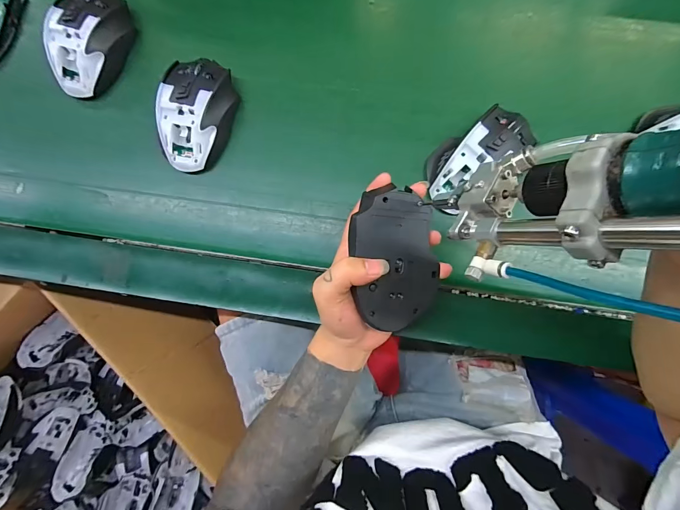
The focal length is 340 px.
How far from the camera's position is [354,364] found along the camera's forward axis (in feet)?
1.023

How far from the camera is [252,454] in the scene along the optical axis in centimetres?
32.1

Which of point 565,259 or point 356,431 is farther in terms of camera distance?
point 356,431

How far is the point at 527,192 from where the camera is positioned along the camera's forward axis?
0.175m

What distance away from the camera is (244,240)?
14.38 inches

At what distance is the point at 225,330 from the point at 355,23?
0.526 meters

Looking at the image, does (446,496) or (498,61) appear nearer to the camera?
(446,496)

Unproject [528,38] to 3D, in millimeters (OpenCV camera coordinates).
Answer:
(304, -349, 552)

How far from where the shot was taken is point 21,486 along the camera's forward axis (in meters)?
0.575

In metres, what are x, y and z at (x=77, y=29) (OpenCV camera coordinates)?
(-0.266, -0.228, 0.346)

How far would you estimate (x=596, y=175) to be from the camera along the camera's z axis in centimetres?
13.5

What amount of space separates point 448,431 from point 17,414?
0.673m

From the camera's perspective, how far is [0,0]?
1.263 feet

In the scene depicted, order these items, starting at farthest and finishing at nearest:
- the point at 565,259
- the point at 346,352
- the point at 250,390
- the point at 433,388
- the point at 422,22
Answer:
the point at 422,22, the point at 433,388, the point at 250,390, the point at 565,259, the point at 346,352

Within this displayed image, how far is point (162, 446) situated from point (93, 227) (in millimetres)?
423

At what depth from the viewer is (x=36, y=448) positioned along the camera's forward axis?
21.92 inches

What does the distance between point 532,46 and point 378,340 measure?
558mm

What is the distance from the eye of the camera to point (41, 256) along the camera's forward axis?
36.2 centimetres

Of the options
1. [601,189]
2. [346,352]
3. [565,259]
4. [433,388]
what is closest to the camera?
[601,189]

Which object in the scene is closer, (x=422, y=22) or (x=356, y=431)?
(x=356, y=431)

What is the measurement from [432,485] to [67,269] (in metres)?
0.419

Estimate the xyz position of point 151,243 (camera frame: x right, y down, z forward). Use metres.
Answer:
(-0.205, -0.012, 0.369)

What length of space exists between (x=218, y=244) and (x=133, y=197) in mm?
99
